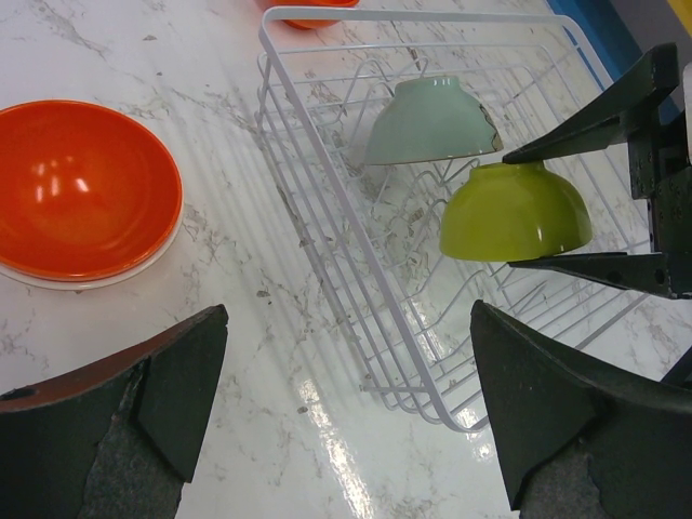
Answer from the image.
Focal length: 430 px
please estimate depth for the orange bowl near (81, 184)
28.1 cm
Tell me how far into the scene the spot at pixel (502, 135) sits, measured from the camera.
54.5 cm
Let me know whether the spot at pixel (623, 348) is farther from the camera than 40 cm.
yes
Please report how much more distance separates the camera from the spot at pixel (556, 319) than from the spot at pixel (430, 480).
12.7 cm
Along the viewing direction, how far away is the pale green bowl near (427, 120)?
32.5 cm
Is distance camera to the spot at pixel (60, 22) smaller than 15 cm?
no
